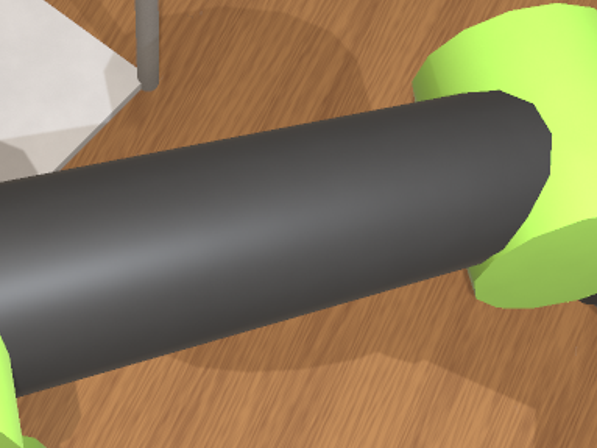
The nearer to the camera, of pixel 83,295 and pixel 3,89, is pixel 83,295.
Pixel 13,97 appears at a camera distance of 97 cm.
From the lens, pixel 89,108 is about 97 cm away.
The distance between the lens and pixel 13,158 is 95 cm.
